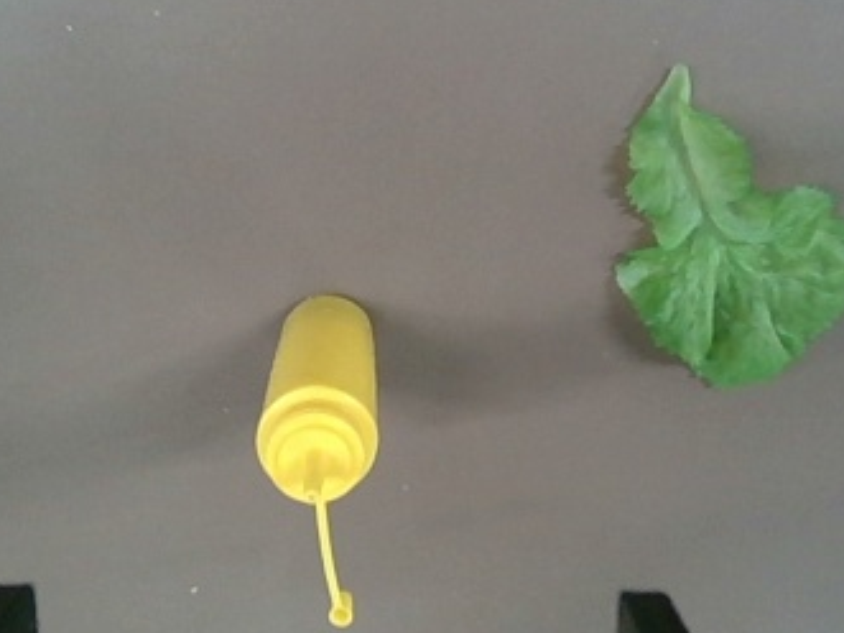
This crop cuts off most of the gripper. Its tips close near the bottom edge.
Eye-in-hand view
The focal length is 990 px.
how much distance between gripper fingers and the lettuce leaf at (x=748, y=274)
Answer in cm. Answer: 40.0
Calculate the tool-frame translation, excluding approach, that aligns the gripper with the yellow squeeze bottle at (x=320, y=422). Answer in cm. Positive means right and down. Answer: (-1.8, 2.9)
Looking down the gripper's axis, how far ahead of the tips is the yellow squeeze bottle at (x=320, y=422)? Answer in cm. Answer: 21.0
